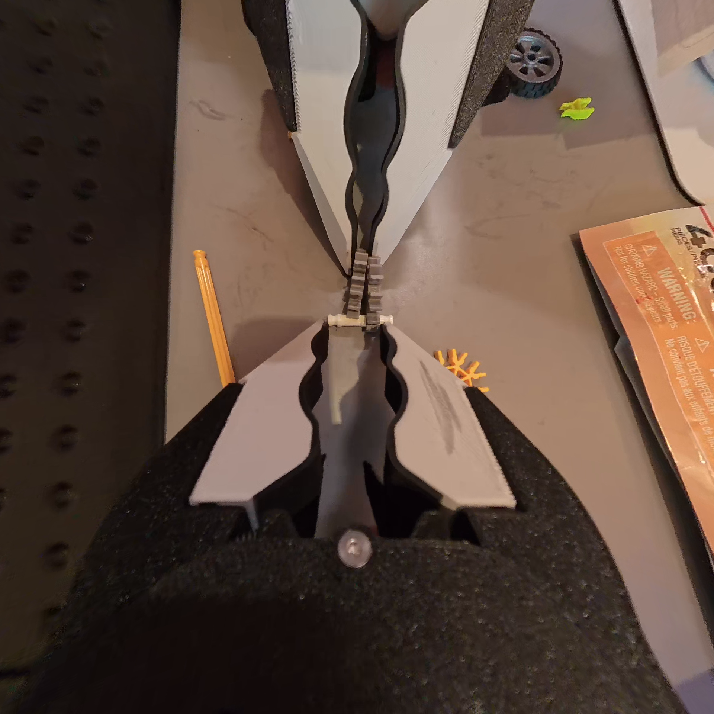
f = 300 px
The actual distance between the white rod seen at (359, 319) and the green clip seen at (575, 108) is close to 7.8 inches.
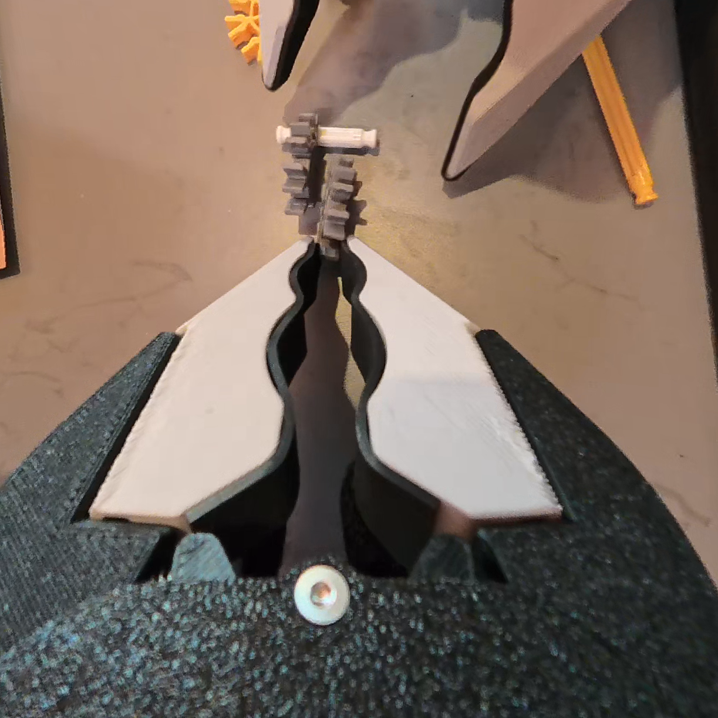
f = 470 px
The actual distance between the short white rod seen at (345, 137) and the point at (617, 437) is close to 4.8 inches.
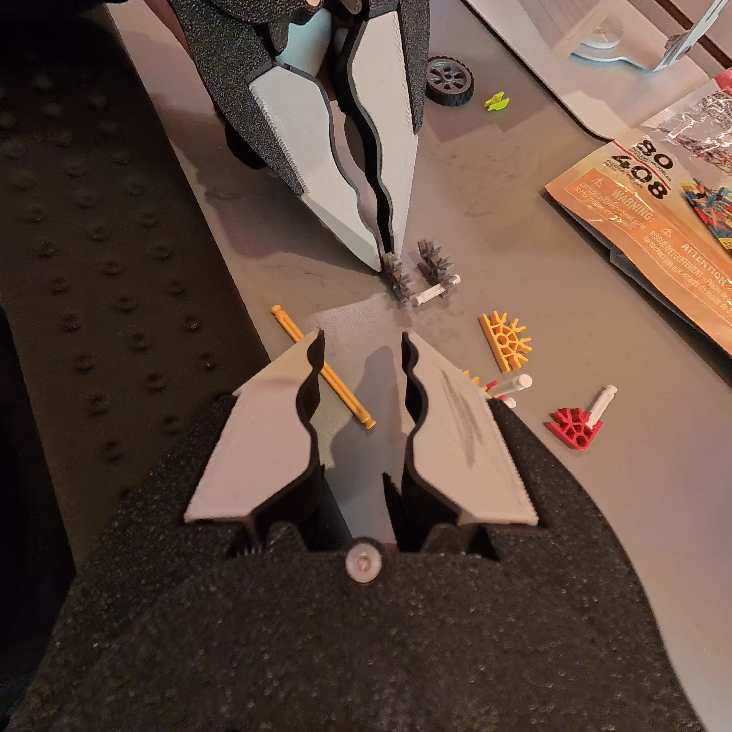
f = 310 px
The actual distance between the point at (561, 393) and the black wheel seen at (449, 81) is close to 10.0 inches.
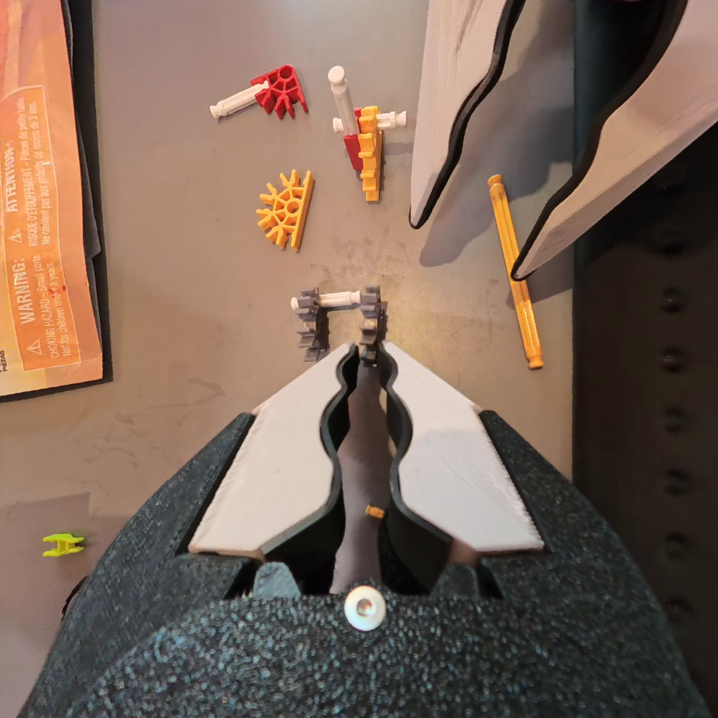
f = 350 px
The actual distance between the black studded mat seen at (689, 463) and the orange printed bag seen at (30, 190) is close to 12.6 inches.
